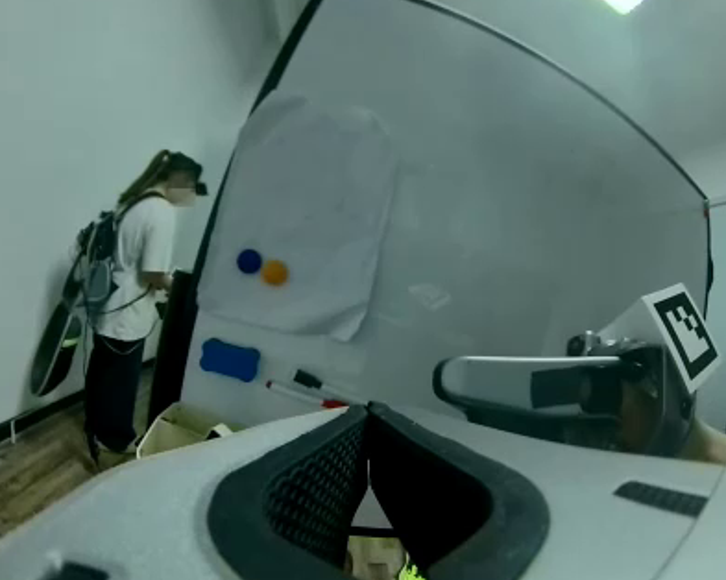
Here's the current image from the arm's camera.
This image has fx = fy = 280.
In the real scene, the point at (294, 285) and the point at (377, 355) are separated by 137 millimetres, point to point.
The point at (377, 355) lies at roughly 354 millimetres from the camera.
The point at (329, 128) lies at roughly 325 millimetres from the camera.
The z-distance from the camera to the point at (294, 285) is 338 millimetres.
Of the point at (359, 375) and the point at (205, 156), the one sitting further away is the point at (205, 156).
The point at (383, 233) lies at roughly 350 millimetres from the camera.
